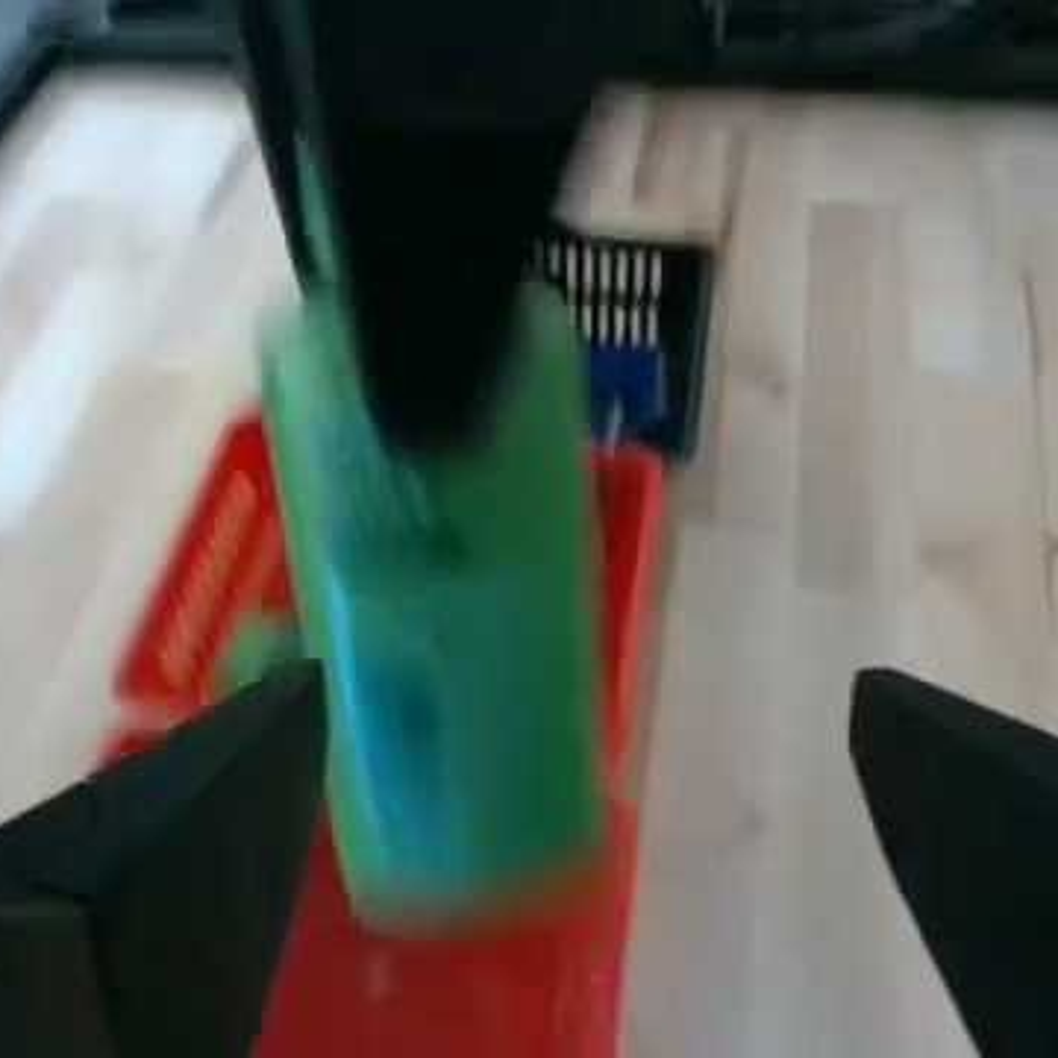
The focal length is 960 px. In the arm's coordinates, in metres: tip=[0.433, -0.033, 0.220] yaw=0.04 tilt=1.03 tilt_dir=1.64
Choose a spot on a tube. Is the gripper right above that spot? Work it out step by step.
Tube: at (436, 677)
Spot straight below the gripper: (578, 1016)
Offset right in the picture ≈ -0.019 m
Offset up in the picture ≈ 0.007 m
Picture right, in the arm's axes = (cos(yaw), sin(yaw)) = (cos(0.04), sin(0.04)) = (0.999, 0.040)
Picture up, in the arm's axes = (-sin(yaw), cos(yaw)) = (-0.040, 0.999)
Move = offset right × picture right + offset up × picture up = -0.019 × (0.999, 0.040) + 0.007 × (-0.040, 0.999) = (-0.019, 0.006) m
New position = tip + move = (0.433, -0.033) + (-0.019, 0.006) = (0.414, -0.027) m
Distance to move = √((-0.019)² + 0.006²) = 0.01992 m
Lined up (within 0.02 m)? 0.01992 < 0.02, so yes
